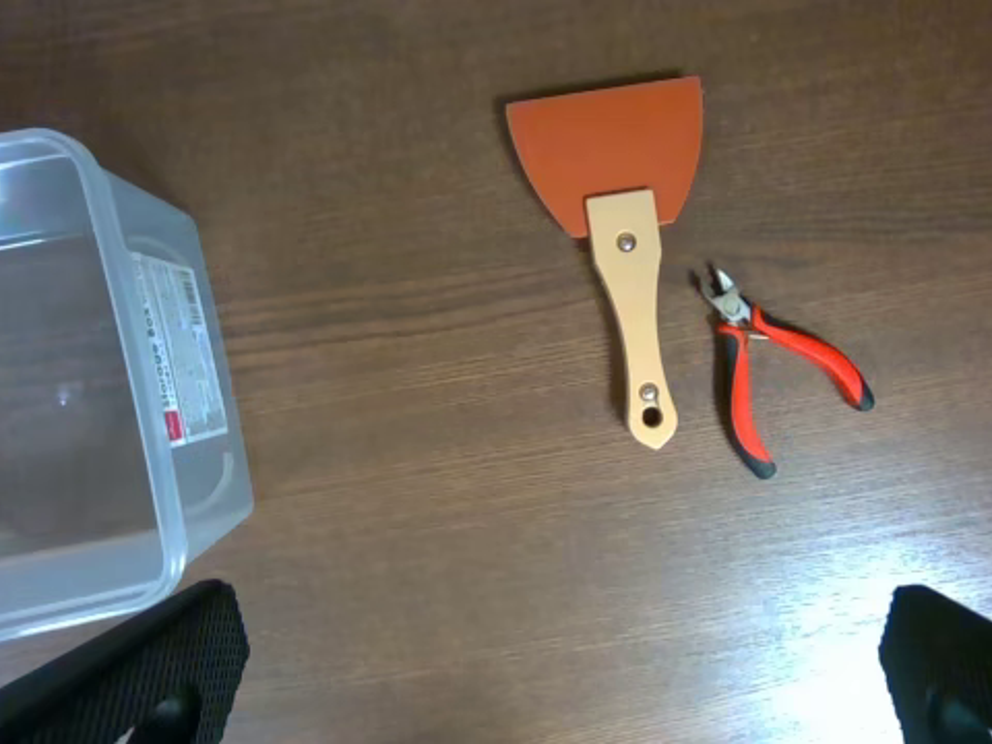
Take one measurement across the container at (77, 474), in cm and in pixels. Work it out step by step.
Physical span ≈ 17.7 cm
Opposite edges: (76, 143), (76, 623)
Span in the image = 623 − 143 = 480 px
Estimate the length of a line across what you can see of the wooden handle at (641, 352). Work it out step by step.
Physical span ≈ 12.9 cm
Opposite edges: (618, 195), (656, 448)
Span in the image = √((656 − 618)² + (448 − 195)²) = 256 px
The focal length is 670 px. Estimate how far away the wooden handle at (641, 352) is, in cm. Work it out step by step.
Distance from the camera = focal length × physical span / span in the image = 670 × 12.9 / 256 = 33.8 cm
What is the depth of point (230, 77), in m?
0.35
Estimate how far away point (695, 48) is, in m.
0.35
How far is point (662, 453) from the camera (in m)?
0.36
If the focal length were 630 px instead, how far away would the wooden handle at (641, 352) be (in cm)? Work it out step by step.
Distance from the camera = focal length × physical span / span in the image = 630 × 12.9 / 256 = 31.7 cm
